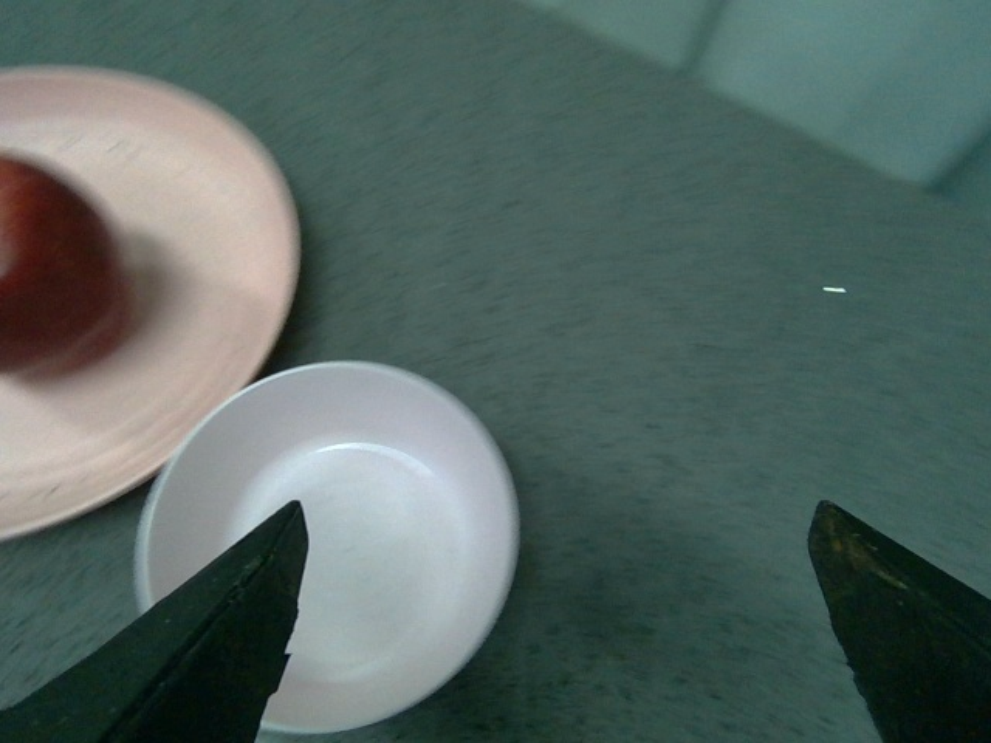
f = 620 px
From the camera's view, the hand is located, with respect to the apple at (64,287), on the right.
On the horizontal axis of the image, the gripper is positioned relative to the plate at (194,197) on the right.
